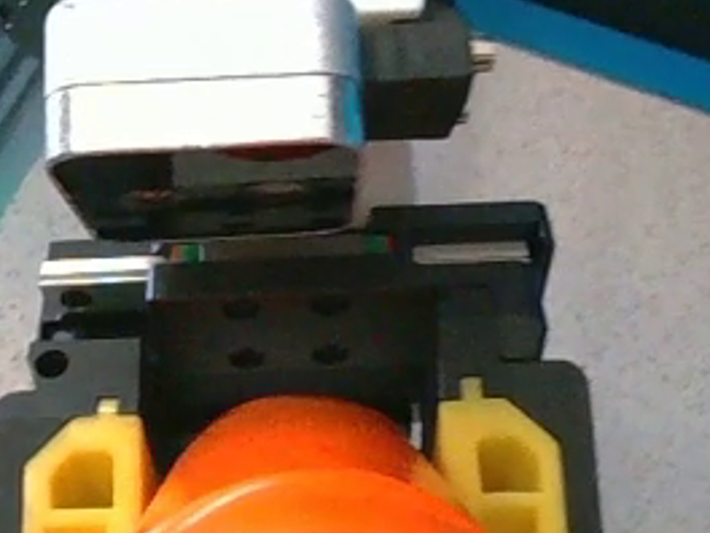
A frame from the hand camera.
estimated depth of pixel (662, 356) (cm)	56
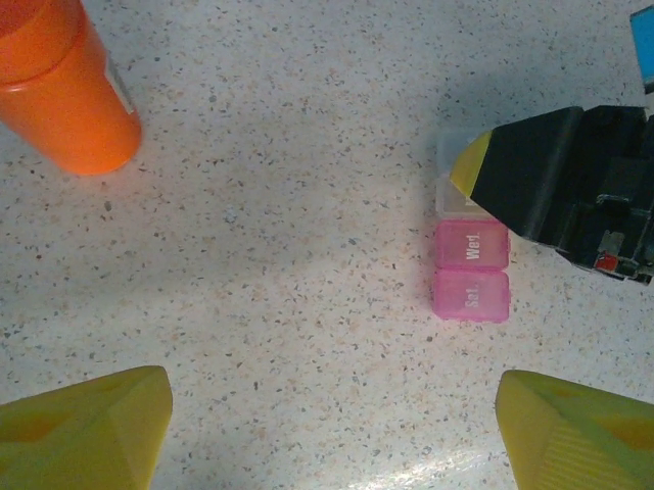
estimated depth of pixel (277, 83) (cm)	24
